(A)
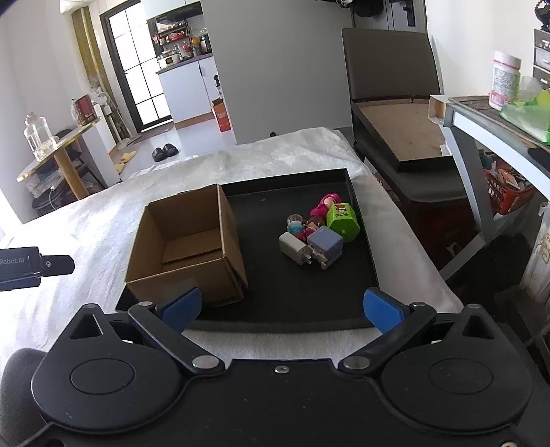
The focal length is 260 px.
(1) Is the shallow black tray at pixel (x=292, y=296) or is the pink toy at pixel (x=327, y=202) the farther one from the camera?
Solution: The pink toy, it's more distant.
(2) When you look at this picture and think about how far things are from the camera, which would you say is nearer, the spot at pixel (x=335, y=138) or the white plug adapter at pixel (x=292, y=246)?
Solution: The white plug adapter at pixel (x=292, y=246) is closer.
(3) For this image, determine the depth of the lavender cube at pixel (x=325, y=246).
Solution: That's 353 millimeters.
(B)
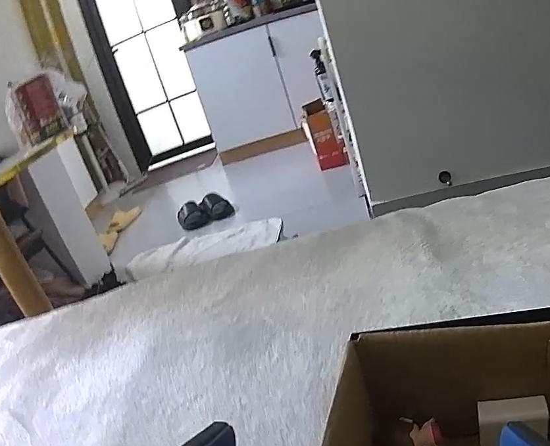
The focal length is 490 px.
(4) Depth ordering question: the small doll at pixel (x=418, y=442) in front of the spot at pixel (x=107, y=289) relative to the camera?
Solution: Yes
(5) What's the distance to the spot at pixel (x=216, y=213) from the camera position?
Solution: Close to 1991 millimeters.
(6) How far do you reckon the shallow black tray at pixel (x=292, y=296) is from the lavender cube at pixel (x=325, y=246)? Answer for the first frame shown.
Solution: Straight line: 84 millimeters.
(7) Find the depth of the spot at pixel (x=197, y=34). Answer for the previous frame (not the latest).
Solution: Maybe 2087 millimeters.
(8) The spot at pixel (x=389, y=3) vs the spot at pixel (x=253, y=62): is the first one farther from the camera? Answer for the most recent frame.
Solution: No
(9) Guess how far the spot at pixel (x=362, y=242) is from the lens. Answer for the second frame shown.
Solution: The spot at pixel (x=362, y=242) sits about 579 millimeters away.
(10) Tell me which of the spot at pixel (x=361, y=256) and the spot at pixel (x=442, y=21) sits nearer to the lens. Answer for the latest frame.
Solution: the spot at pixel (x=361, y=256)
